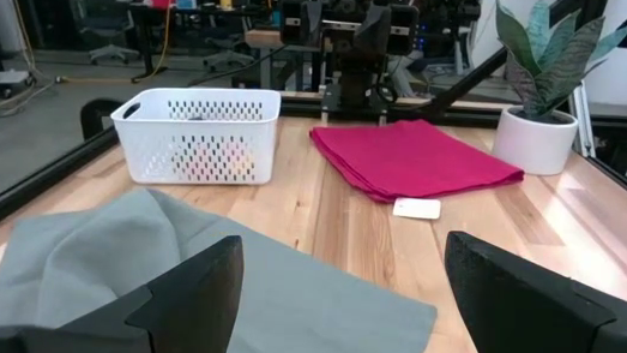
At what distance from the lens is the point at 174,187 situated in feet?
1.55

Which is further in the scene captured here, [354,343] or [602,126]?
[602,126]

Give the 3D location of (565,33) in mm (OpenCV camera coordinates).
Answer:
(309, -176, 480)

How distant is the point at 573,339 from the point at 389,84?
710 millimetres

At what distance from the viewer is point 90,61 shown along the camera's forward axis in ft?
16.45

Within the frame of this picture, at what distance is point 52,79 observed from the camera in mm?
4074

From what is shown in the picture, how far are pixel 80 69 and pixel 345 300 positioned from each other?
547.3 cm

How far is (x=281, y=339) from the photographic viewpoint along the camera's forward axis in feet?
0.89

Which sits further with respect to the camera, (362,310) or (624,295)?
(624,295)

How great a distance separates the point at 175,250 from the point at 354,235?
17.6cm

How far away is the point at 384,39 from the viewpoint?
51.7cm

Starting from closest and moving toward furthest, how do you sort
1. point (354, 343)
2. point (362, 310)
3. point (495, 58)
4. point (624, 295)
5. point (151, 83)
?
point (354, 343), point (362, 310), point (624, 295), point (495, 58), point (151, 83)

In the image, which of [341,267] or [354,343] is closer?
[354,343]

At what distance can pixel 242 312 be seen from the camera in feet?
0.95

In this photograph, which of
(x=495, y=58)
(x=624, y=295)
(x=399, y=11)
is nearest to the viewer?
(x=624, y=295)

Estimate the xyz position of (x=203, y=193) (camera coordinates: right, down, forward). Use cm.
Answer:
(-13.2, 2.1, 46.3)

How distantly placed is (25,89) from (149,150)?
170.57 inches

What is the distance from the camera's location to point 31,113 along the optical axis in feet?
10.97

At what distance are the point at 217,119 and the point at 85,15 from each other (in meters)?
5.39

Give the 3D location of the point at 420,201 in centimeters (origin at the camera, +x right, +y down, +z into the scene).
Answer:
(12.4, 2.9, 45.4)

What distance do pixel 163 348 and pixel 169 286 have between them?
1.4cm

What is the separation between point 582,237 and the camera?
40.9 cm

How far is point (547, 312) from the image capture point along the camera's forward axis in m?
0.07
